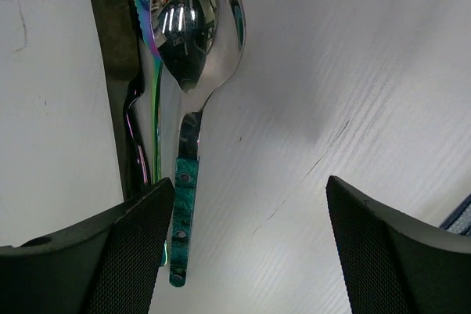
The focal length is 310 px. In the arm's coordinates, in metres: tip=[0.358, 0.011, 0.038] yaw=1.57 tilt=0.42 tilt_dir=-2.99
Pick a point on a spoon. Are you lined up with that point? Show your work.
Spoon: pixel (197, 17)
Going straight down, the gripper lands at: (252, 155)
Gap right in the image: about -0.017 m
Gap up in the image: about 0.075 m
Image right, in the arm's axes = (cos(yaw), sin(yaw)) = (cos(1.57), sin(1.57)) = (0.001, 1.000)
Image up, in the arm's axes = (-sin(yaw), cos(yaw)) = (-1.000, 0.001)
Move = gap right * image right + gap up * image up = -0.017 * (0.001, 1.000) + 0.075 * (-1.000, 0.001) = (-0.075, -0.017) m
Target = tip + move = (0.358, 0.011) + (-0.075, -0.017) = (0.283, -0.006) m
Distance to move = sqrt((-0.075)^2 + (-0.017)^2) = 0.077 m
Lined up (within 0.02 m)? 0.077 >= 0.02, so no
